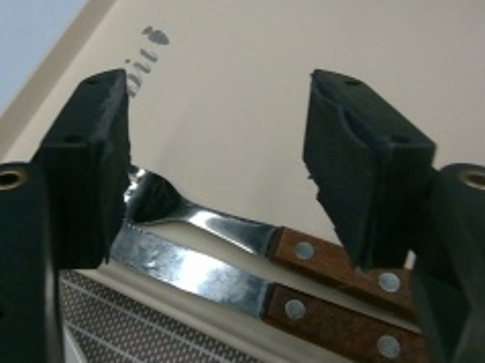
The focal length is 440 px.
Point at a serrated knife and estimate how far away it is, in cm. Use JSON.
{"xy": [382, 345], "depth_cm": 12.6}
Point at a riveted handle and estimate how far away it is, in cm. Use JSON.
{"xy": [302, 251], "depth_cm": 14.7}
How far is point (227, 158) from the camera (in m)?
0.188
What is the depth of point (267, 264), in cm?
15.8
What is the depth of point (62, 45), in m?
0.246
